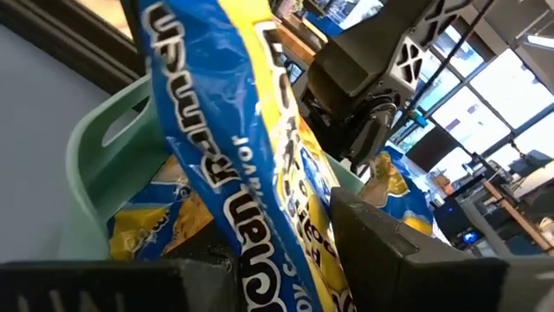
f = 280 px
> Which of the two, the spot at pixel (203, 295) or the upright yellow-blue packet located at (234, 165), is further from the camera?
The upright yellow-blue packet located at (234, 165)
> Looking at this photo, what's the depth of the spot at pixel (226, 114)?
6.1 cm
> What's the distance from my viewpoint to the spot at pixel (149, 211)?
14.5 cm
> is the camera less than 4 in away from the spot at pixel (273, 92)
Yep
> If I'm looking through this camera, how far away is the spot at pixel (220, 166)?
6.6 cm
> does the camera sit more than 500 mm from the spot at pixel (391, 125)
Nope
